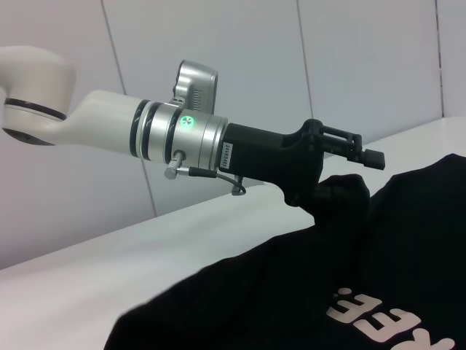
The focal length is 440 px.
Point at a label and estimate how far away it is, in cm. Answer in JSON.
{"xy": [227, 149], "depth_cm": 45.3}
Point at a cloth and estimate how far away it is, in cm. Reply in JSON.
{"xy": [387, 253], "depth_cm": 50.4}
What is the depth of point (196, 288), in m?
0.47
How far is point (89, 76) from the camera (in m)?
0.79
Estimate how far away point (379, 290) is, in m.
0.43
